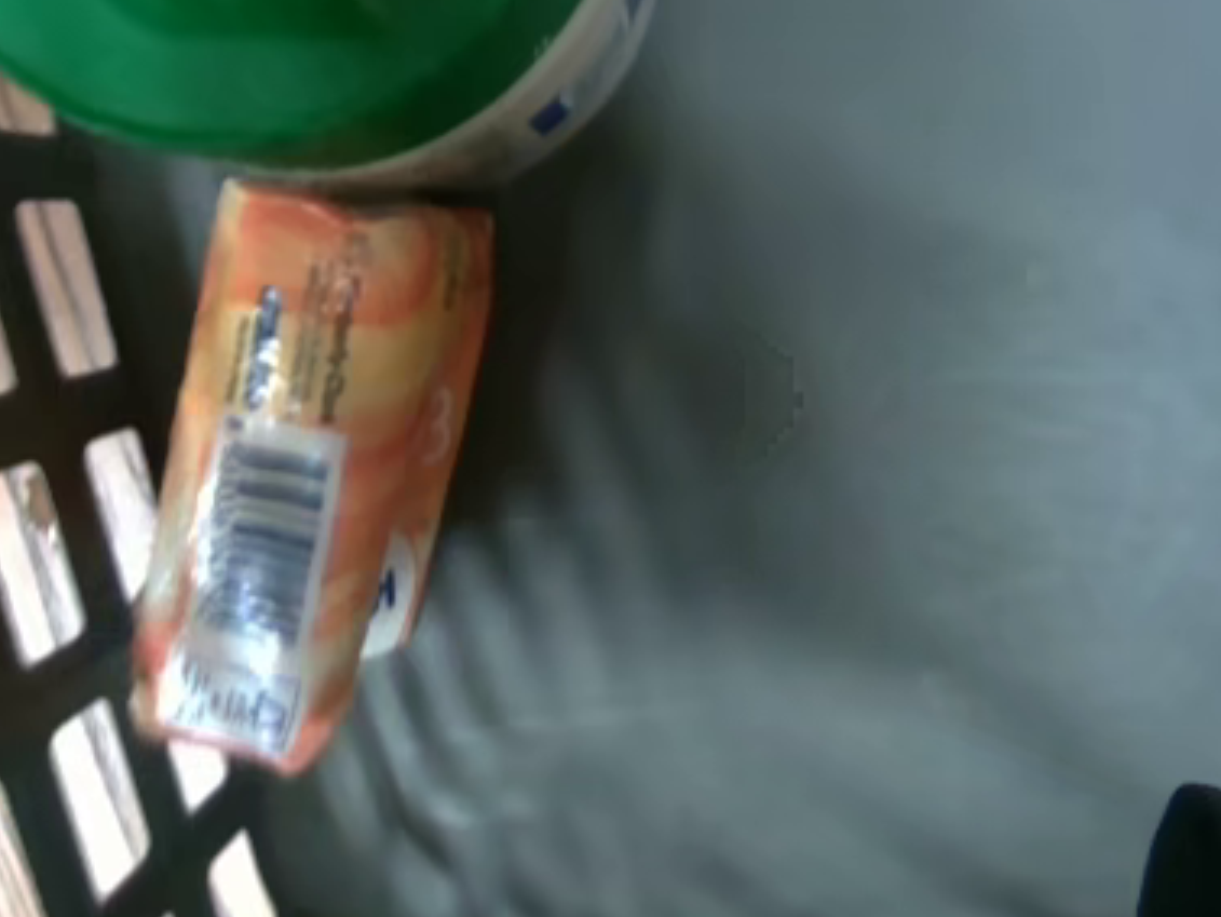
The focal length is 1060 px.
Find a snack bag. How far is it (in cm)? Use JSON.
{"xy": [338, 328], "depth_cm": 12.5}
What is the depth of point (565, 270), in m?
0.166
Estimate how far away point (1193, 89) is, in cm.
14.5
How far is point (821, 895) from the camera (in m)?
0.182
